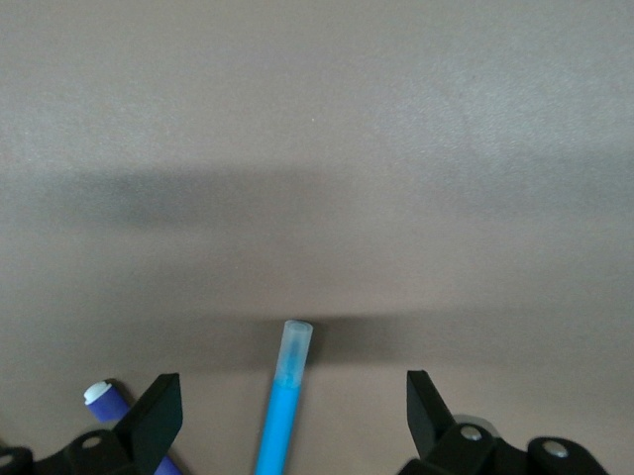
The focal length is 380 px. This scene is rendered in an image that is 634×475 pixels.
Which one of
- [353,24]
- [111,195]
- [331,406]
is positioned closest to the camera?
[353,24]

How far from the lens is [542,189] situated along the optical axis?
0.192 meters

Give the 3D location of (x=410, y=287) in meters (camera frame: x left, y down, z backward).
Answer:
(-0.049, 0.026, -0.205)

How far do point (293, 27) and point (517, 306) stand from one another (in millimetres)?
183

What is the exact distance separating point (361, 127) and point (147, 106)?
10.7cm

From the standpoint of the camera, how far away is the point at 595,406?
0.705 feet

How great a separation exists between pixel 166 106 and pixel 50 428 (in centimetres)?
20.5

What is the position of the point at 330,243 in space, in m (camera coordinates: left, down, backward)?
(-0.006, 0.003, -0.202)

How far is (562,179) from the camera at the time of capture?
0.626 ft

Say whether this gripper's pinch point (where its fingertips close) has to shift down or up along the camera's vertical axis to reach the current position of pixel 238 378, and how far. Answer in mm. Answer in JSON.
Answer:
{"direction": "down", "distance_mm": 20}

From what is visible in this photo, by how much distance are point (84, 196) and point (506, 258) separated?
0.224m

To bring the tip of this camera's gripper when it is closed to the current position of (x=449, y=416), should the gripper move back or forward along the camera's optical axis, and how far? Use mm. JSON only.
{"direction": "back", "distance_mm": 48}

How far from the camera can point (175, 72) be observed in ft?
0.614

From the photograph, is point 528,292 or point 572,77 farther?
point 528,292

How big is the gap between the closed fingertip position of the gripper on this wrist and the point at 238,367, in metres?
0.066

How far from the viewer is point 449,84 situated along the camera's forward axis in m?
0.184

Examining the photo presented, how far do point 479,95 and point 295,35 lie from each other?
0.306ft

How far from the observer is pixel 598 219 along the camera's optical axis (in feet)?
0.637

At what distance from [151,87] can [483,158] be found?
0.555 feet

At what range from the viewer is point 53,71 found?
7.43 inches

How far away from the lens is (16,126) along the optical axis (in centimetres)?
19.5

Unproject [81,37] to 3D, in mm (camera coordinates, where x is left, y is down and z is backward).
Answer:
(116, -99, -185)

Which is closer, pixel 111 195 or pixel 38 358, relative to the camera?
pixel 111 195

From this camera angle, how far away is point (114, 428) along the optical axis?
0.115 meters

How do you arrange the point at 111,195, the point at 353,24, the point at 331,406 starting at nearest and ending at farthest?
the point at 353,24
the point at 111,195
the point at 331,406

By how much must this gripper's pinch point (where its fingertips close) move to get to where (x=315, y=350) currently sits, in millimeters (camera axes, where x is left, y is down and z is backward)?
(-9, 3, -51)
